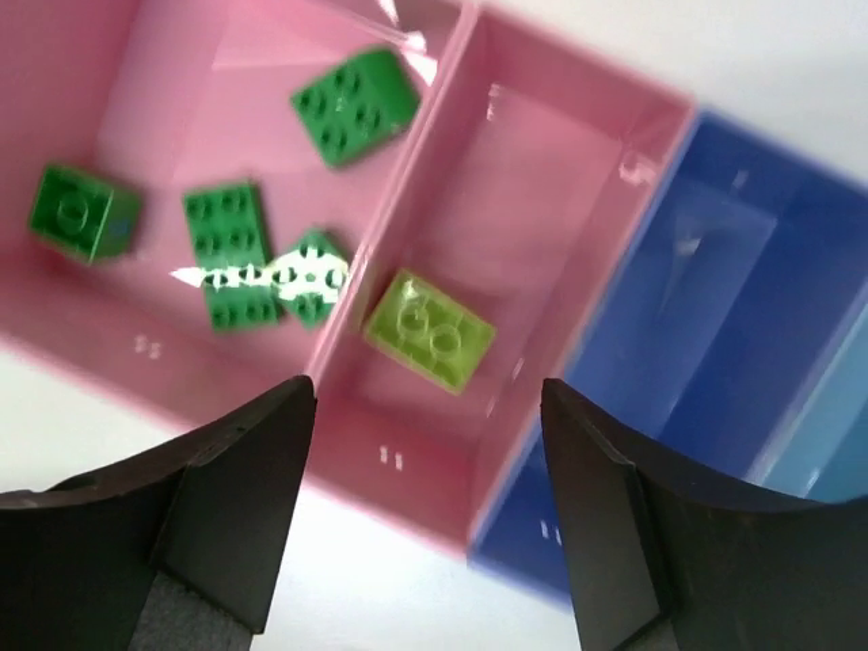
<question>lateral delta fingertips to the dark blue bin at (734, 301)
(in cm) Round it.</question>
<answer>Should be 13 centimetres to the right.</answer>
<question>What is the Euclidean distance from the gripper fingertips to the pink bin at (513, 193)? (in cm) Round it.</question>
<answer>Roughly 12 centimetres.</answer>
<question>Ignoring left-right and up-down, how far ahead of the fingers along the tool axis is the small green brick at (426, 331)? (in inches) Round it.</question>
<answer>Still 2 inches.</answer>
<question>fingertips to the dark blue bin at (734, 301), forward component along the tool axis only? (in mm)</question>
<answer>76 millimetres along the approach axis.</answer>
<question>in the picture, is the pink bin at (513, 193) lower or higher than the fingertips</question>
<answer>In the picture, the pink bin at (513, 193) appears higher than the fingertips.</answer>
